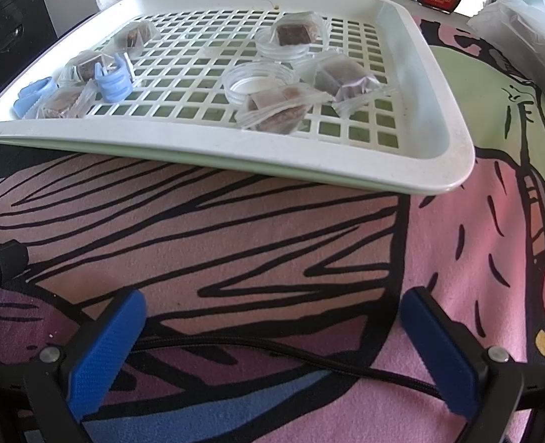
Tell me the distance from the viewpoint to the point at (452, 260). Give it in cm. Use a full sentence.
The distance between the lens and the point at (452, 260) is 11.9 centimetres.
Who's closer to the camera, the point at (359, 353) or the point at (275, 205)? Use a full sentence.
Between the point at (359, 353) and the point at (275, 205), the one closer to the camera is the point at (359, 353).
For this image, determine the depth of the point at (352, 54). Give it in cm. Use a full sentence.
The point at (352, 54) sits 19.6 centimetres from the camera.
Which of these is closer to the viewer: the point at (171, 232) or the point at (42, 373)? Use a full sentence.
Between the point at (42, 373) and the point at (171, 232), the nearer to the camera turns out to be the point at (42, 373).
What's the camera's distance to the point at (317, 111) (cm)? Use a full sentence.
The camera depth at the point at (317, 111) is 15.5 centimetres.
How far are the point at (452, 260) and the point at (317, 111) from each other (cm)? Reply in plain English.
Straight-line distance, the point at (452, 260) to the point at (317, 111): 10.2 centimetres.
